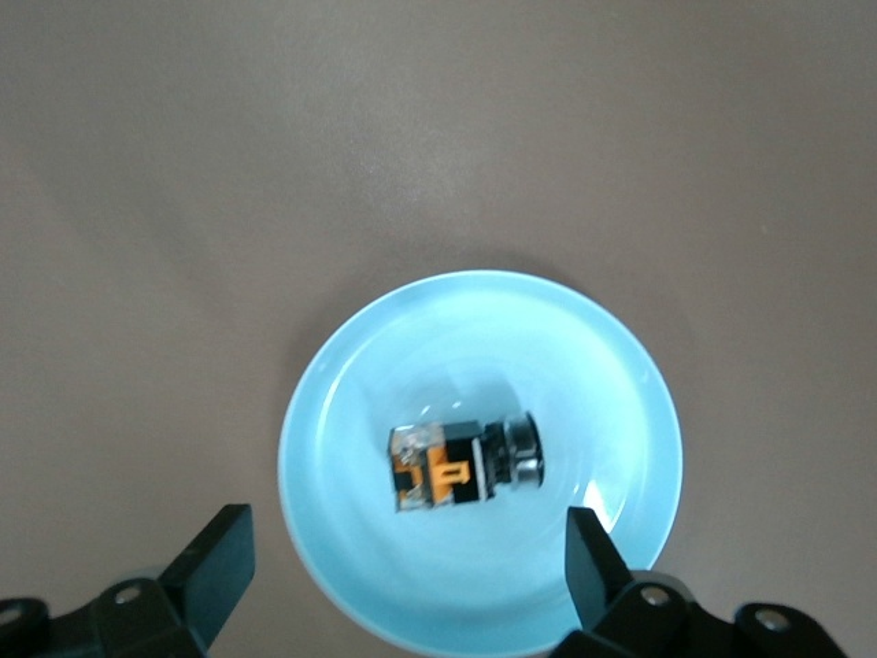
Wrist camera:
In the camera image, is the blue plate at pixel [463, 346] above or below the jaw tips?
above

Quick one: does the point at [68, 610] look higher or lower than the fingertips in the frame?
lower

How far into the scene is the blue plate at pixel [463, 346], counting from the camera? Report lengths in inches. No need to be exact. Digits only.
10

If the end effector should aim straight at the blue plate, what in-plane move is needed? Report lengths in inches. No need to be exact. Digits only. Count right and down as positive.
[1, -2]

